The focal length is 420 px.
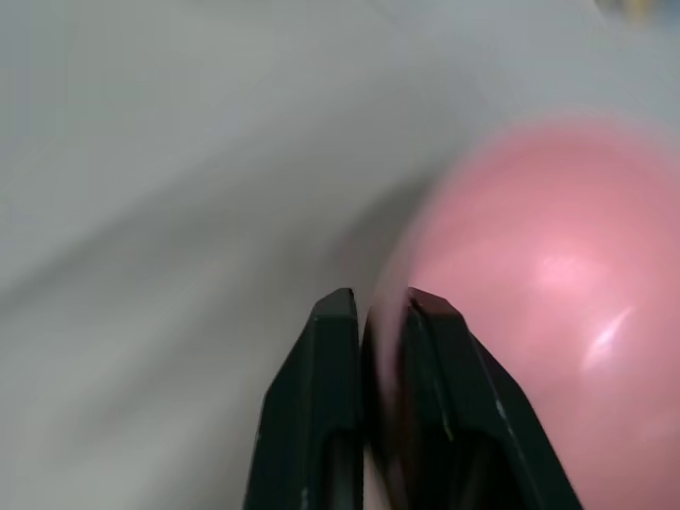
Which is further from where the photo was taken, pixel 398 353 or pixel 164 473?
pixel 164 473

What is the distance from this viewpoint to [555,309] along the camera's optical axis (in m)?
0.139

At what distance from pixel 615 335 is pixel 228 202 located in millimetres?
141

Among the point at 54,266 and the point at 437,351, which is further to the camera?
the point at 54,266

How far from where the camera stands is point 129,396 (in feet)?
0.367

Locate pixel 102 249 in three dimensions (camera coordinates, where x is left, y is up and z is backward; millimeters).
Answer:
(70, 2, -126)

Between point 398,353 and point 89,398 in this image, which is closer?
point 398,353

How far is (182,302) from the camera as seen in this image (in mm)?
126

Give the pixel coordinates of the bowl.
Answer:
(530, 320)

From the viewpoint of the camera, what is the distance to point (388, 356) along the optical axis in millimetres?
74

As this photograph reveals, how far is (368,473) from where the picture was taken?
6.8cm

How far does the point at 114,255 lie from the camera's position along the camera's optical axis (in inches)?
4.96

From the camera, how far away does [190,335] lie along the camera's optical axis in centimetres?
12.3

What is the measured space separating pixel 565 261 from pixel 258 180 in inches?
4.30

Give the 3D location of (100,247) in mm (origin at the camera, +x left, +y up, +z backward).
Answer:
(70, 3, -126)

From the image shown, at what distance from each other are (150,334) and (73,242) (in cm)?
3.6

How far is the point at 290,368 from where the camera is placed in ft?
0.221

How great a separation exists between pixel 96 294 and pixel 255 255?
48mm
